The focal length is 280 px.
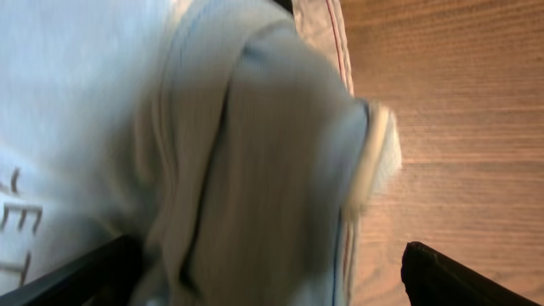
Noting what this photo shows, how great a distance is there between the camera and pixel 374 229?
0.236 m

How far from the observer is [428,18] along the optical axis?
236 mm

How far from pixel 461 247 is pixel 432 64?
6.14 inches

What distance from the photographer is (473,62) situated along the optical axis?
230mm

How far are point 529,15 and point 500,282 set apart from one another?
22.0cm

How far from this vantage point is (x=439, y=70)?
23.3 centimetres

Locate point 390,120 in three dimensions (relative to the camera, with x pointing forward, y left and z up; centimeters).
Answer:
(23.5, -10.0, 2.9)

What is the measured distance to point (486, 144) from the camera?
0.227 m

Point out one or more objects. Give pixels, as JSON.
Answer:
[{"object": "light blue T-shirt", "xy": [76, 110]}]

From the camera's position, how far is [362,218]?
237mm

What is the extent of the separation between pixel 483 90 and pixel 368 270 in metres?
0.180

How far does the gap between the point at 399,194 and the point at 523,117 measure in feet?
0.383

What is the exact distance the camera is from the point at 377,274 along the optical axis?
234mm

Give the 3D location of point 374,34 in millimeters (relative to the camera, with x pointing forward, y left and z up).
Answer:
(241, -89, 105)

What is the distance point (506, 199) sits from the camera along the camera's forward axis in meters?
0.224
